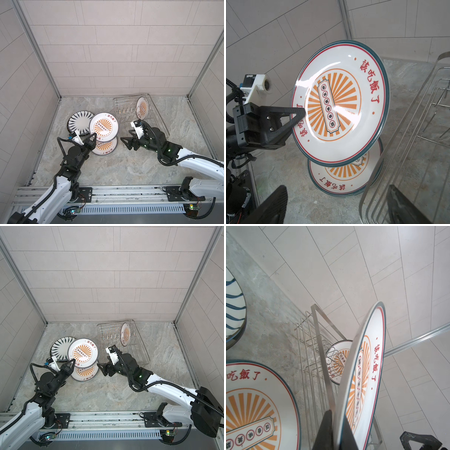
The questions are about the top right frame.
### Is the closest approach of the TCP's axis to the held plate near x=341, y=104 within 2 in?
Yes

### Distance from the jaw tips to the held plate near x=341, y=104 along the approach axis? Tell me briefly.
Approx. 4.9 in.

